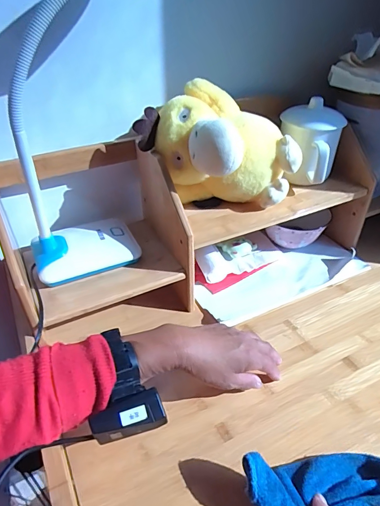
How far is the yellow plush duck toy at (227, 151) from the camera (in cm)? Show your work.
Edges: (145, 108), (283, 199)
True size ≈ 23.0 cm
Apparent size = √((283 − 145)² + (199 − 108)²) = 165 px
Focal length ≈ 360 px
Depth = focal length × true size ÷ apparent size = 360 × 23.0 ÷ 165 = 50.2 cm
